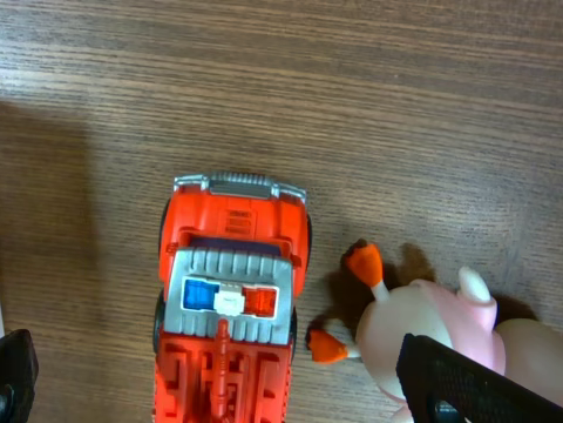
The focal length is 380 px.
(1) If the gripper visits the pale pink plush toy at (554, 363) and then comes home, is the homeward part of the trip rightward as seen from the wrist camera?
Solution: no
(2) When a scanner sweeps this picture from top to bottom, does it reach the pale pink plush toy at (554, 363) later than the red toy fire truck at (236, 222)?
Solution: yes
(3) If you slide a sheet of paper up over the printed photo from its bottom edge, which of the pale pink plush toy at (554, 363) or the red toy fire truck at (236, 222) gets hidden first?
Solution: the pale pink plush toy
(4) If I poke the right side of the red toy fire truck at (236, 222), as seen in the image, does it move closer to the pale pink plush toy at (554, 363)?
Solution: no
